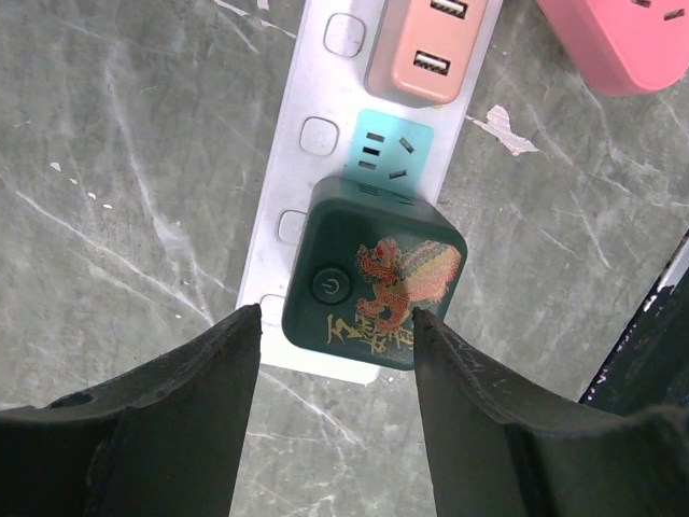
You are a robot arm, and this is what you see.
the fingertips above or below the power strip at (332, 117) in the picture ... below
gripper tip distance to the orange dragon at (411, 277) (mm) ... 30
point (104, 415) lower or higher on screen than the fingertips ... lower
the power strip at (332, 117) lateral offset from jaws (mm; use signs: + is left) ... 5
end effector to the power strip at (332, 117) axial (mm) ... 92
